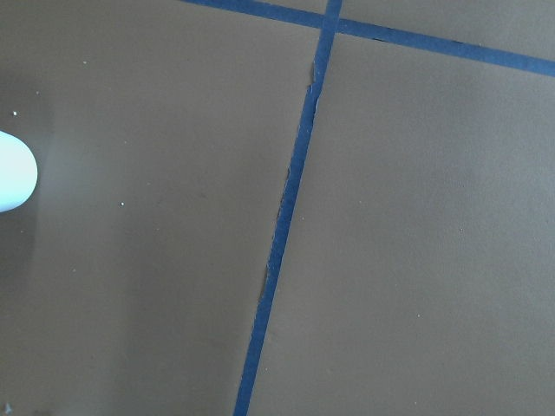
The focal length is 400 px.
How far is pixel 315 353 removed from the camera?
0.964 feet

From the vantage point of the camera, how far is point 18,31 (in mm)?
294

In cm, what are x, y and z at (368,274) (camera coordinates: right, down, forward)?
(6.6, 4.9, 28.9)

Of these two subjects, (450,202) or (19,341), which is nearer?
(450,202)

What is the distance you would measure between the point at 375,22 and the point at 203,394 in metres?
0.298

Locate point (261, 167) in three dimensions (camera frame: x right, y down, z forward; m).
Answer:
(-0.012, -0.028, 0.289)

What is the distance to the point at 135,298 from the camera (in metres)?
0.299

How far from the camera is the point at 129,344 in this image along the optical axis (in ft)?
0.986

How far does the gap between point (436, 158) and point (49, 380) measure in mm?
333

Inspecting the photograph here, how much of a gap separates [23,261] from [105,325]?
7.9 centimetres

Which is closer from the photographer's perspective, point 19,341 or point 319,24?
point 319,24

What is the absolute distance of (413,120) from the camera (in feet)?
0.927

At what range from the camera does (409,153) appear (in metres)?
0.284

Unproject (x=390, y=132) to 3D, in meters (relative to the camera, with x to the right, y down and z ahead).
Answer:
(0.080, -0.053, 0.284)

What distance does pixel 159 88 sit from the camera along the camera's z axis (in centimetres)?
29.0

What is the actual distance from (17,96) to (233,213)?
0.183 m

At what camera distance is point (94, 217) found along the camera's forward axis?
11.70 inches

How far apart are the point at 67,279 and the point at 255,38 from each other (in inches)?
8.90

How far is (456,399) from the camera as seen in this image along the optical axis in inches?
11.43

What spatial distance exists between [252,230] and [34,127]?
0.180 meters
